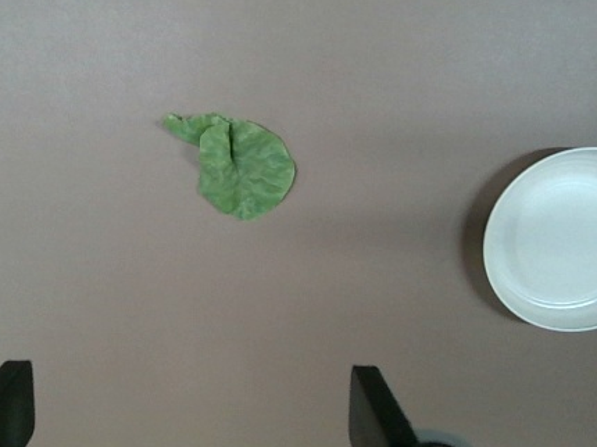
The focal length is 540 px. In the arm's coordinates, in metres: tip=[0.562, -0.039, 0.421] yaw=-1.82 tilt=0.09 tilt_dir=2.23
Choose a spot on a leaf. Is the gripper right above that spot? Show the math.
Leaf: pixel (247, 168)
Where the gripper would land: (238, 185)
Error right in the image ≈ 0.010 m
Error up in the image ≈ 0.018 m
Image right, in the arm's axes = (cos(yaw), sin(yaw)) = (cos(-1.82), sin(-1.82)) = (-0.247, -0.969)
Image up, in the arm's axes = (-sin(yaw), cos(yaw)) = (0.969, -0.247)
Move = error right · image right + error up · image up = 0.010 · (-0.247, -0.969) + 0.018 · (0.969, -0.247) = (0.015, -0.014) m
Goal = tip + move = (0.562, -0.039) + (0.015, -0.014) = (0.577, -0.053) m
Length of the move = √(0.015² + (-0.014)²) = 0.021 m
Lined up (within 0.02 m)? 0.021 ≥ 0.02, so no
